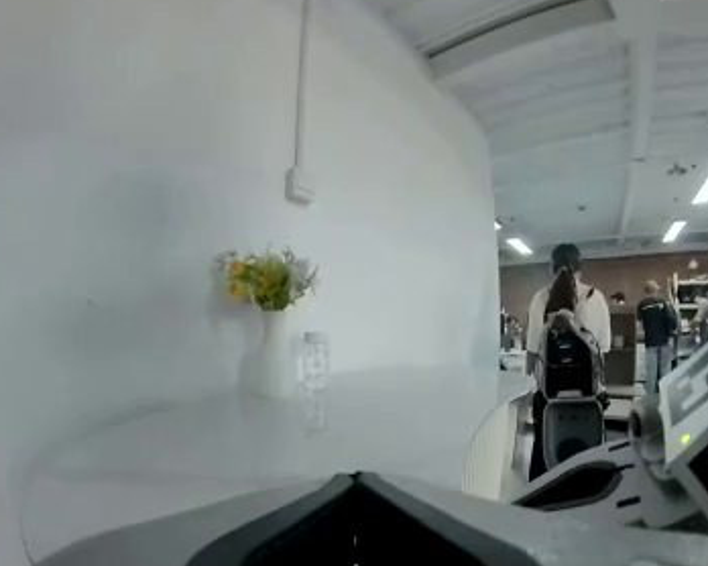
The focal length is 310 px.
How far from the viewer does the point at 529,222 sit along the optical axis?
4.92 metres

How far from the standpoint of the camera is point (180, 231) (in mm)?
668

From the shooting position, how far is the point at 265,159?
86.8 cm

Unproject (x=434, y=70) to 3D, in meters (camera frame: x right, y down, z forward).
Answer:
(0.522, -1.442, 1.856)

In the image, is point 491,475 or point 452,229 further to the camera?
point 452,229

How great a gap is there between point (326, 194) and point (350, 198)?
12.2cm

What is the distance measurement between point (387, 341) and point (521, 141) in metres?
2.83

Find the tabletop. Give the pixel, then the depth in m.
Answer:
[245,440], 0.419 m

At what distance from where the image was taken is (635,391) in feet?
5.54

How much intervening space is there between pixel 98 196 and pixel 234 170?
1.144ft

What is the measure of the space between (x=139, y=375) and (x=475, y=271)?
2.01 m

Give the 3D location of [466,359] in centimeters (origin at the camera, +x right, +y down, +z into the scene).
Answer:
(72.7, 48.1, 185.2)

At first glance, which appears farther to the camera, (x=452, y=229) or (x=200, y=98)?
(x=452, y=229)

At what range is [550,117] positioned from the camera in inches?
93.69

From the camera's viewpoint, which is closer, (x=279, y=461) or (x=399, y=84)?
(x=279, y=461)

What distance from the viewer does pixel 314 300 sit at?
95.1 centimetres

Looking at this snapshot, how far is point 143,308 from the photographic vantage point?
1.929 feet

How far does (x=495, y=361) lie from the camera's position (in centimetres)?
232.1
